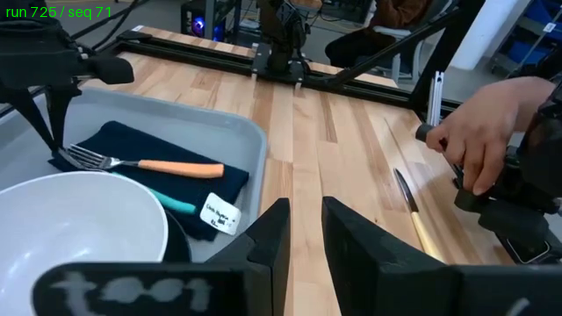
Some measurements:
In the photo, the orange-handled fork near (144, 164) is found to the left of the gripper.
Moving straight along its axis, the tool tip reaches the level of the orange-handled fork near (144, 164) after 25.3 cm.
